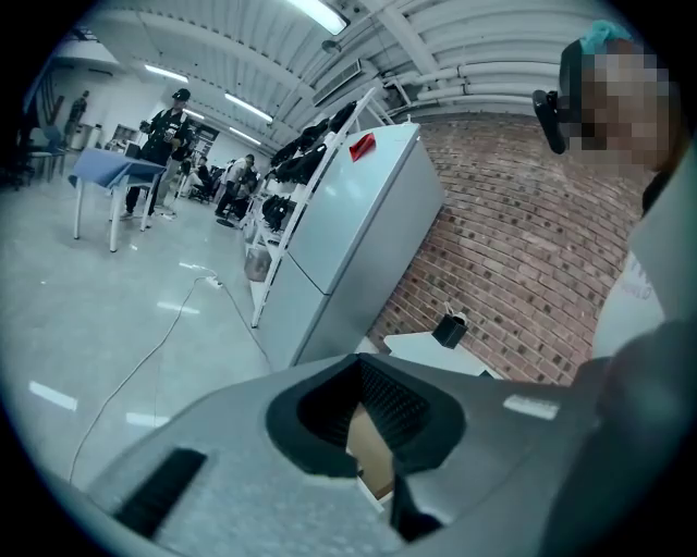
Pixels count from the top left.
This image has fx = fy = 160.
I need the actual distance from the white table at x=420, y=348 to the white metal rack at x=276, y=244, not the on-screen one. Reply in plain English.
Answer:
About 118.3 centimeters, straight-line.
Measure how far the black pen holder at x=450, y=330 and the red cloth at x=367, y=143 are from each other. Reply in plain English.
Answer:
That's roughly 93.8 centimeters.
